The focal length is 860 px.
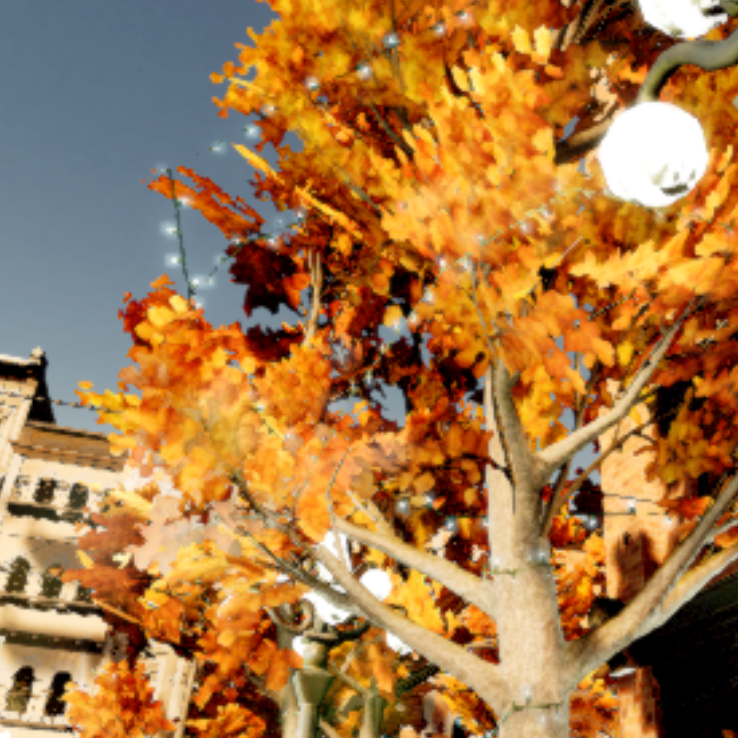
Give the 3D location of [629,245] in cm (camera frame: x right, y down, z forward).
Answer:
(127, -61, 407)

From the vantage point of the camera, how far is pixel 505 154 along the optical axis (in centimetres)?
296

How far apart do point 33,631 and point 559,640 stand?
78.9 feet

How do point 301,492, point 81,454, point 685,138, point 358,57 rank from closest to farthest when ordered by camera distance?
point 685,138 < point 301,492 < point 358,57 < point 81,454

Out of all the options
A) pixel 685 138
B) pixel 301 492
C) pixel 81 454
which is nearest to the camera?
pixel 685 138

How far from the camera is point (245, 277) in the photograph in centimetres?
1192

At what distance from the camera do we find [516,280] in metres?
3.24

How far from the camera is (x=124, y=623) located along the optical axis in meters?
9.81

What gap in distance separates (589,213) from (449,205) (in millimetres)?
1103

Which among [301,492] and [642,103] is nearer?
[642,103]

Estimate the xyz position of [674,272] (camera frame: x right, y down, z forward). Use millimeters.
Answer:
(1151, -372, 3145)

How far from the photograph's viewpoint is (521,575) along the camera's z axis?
4.05 m

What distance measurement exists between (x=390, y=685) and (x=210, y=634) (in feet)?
6.04

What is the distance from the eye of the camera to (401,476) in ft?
12.5

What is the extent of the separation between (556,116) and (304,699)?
14.2ft

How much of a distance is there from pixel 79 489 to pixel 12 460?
2.79m

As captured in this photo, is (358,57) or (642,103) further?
(358,57)

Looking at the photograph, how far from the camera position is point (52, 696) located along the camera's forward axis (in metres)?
24.5

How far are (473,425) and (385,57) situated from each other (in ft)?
6.60

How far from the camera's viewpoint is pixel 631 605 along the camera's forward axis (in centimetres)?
393

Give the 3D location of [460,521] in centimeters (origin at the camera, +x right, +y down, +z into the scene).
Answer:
(103, 165, 961)

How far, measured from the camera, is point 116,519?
34.4 feet

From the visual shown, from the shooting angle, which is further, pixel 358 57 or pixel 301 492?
pixel 358 57
